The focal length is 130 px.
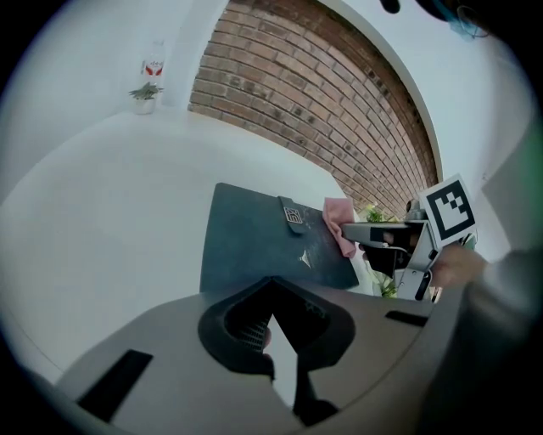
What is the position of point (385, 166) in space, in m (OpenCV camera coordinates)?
(0.862, -0.365, 0.734)

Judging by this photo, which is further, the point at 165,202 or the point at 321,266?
the point at 321,266

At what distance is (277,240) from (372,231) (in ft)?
0.43

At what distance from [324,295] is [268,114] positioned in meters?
0.69

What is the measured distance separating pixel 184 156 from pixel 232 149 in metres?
0.11

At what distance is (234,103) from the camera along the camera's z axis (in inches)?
18.20

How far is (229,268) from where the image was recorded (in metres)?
0.10

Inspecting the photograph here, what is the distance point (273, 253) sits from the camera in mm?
128

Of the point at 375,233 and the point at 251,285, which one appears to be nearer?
the point at 251,285

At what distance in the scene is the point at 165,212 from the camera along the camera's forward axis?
113 millimetres

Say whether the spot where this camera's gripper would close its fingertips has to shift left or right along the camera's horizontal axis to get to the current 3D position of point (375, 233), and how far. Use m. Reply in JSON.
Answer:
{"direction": "right", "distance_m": 0.132}

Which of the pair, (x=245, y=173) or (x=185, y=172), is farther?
(x=245, y=173)

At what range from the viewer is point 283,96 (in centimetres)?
45.6

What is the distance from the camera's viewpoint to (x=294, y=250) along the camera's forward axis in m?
0.14

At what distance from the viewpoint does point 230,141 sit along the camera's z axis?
285 millimetres

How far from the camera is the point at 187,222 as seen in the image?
12.0cm

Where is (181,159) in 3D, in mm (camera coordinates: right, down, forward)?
(-140, -90, 172)

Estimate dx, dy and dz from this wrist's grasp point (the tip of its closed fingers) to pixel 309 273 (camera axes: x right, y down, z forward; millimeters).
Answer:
(36, 11, 23)

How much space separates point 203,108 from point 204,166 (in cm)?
54.4

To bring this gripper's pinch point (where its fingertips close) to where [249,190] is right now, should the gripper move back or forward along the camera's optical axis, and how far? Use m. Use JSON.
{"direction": "forward", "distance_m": 0.060}

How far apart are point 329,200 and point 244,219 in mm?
157

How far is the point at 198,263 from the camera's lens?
10.1 centimetres

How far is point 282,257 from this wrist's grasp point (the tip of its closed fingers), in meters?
0.02

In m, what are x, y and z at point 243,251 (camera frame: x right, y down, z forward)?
(-0.025, 0.033, 0.113)

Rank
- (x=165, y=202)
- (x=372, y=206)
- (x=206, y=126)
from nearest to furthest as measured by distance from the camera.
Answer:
(x=165, y=202), (x=206, y=126), (x=372, y=206)

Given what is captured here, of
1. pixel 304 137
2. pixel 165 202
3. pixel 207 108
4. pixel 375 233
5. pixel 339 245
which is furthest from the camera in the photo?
pixel 304 137

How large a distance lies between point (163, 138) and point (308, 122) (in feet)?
2.06
